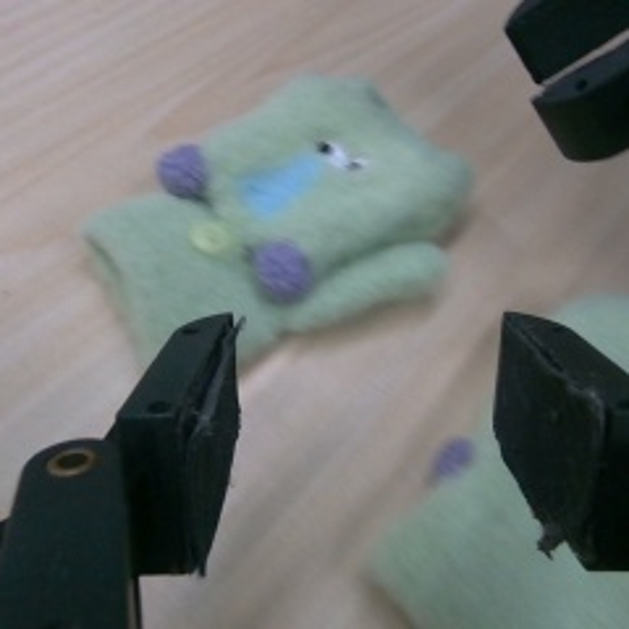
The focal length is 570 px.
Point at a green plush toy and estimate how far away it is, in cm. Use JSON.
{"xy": [300, 216], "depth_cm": 15.9}
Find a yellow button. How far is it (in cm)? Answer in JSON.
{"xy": [210, 237], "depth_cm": 15.9}
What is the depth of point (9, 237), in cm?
16.9
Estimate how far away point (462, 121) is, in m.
0.219
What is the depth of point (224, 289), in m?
0.153
